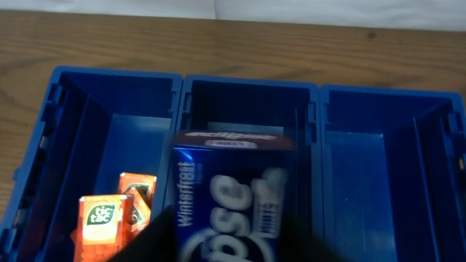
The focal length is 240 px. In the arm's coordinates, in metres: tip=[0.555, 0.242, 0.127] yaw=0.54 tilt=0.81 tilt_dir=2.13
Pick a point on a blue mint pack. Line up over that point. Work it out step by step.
Blue mint pack: pixel (237, 196)
Where the gripper would land: (232, 206)
Offset right in the picture ≈ 0.002 m
Offset up in the picture ≈ 0.001 m
Picture right, in the arm's axes = (cos(yaw), sin(yaw)) = (cos(0.54), sin(0.54)) = (0.858, 0.514)
Picture up, in the arm's axes = (-sin(yaw), cos(yaw)) = (-0.514, 0.858)
Move = offset right × picture right + offset up × picture up = 0.002 × (0.858, 0.514) + 0.001 × (-0.514, 0.858) = (0.001, 0.002) m
Goal = tip + move = (0.555, 0.242) + (0.001, 0.002) = (0.556, 0.244) m
Distance to move = √(0.001² + 0.002²) = 0.002 m
Lined up already (within 0.02 m)? 0.002 < 0.02, so yes
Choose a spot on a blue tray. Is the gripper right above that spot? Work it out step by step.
Blue tray: pixel (320, 109)
Where the gripper would land: (232, 206)
Offset right in the picture ≈ 0.059 m
Offset up in the picture ≈ 0.068 m
Picture right, in the arm's axes = (cos(yaw), sin(yaw)) = (cos(0.54), sin(0.54)) = (0.858, 0.514)
Picture up, in the arm's axes = (-sin(yaw), cos(yaw)) = (-0.514, 0.858)
Move = offset right × picture right + offset up × picture up = 0.059 × (0.858, 0.514) + 0.068 × (-0.514, 0.858) = (0.016, 0.089) m
Goal = tip + move = (0.555, 0.242) + (0.016, 0.089) = (0.571, 0.331) m
Distance to move = √(0.016² + 0.089²) = 0.090 m
Lined up (within 0.02 m)? 0.090 ≥ 0.02, so no
